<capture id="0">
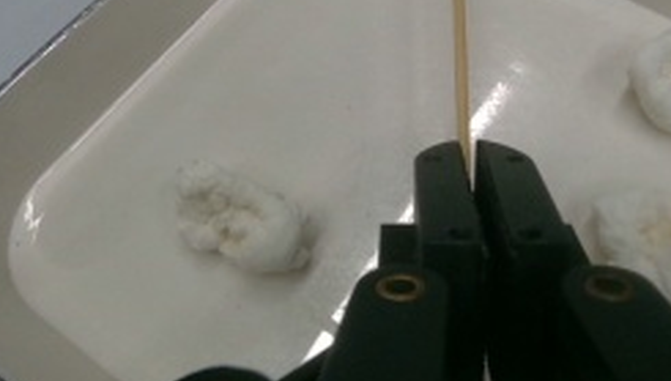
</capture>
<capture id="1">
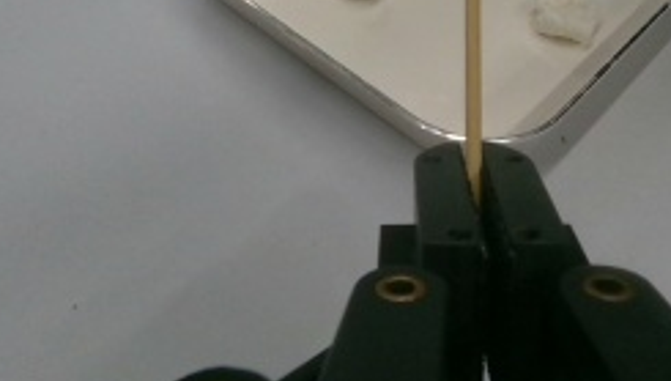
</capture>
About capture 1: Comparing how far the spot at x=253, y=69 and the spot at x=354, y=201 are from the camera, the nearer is the spot at x=354, y=201.
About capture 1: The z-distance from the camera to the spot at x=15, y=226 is 6.5 in.
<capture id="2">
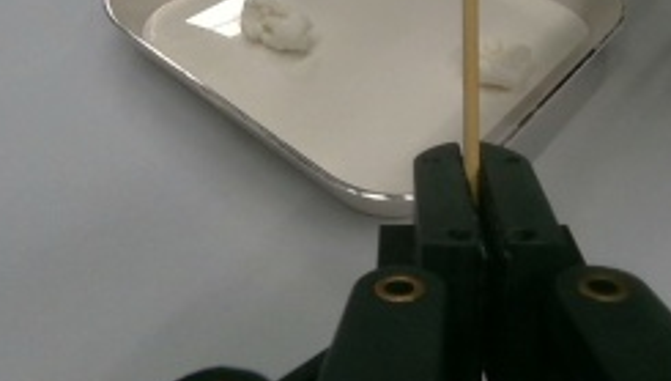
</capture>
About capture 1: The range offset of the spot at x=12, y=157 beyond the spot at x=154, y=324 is 1.1 in.
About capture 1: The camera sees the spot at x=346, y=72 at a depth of 6.7 in.
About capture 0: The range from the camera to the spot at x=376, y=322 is 2.6 in.
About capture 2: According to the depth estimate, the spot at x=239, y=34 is 8.8 in from the camera.
